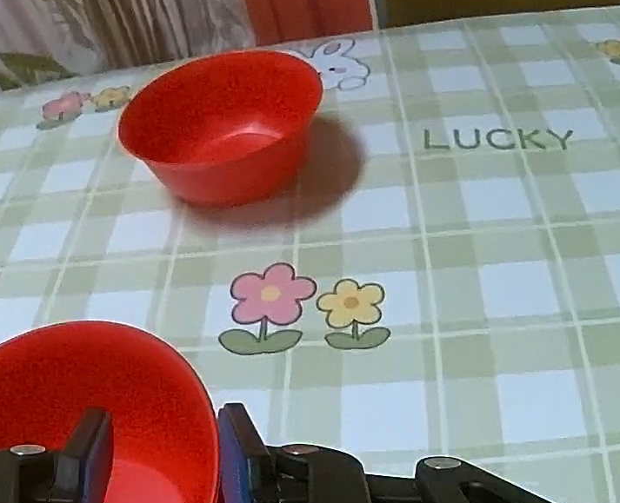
* **the tablecloth at pixel [539, 321] z distance from camera (centimetres):** 28.6
* **the spot at [330, 264] camera distance (centimetres):** 33.0
* **foreground pick, the spot at [284, 160] vs the spot at [224, 87]:** spot at [284, 160]
* **camera-to-spot at [509, 356] distance (centimetres):** 27.6
* **distance between the spot at [386, 89] and the tablecloth at pixel [539, 321] (centimetres):** 21.7
* **the spot at [224, 87] to the spot at [61, 83] dist (centimetres):** 22.3
* **the spot at [509, 356] to the spot at [330, 264] straight line (centimetres):** 10.2
* **estimated 3D distance, the spot at [284, 160] to the spot at [617, 474] (centimetres):** 22.4
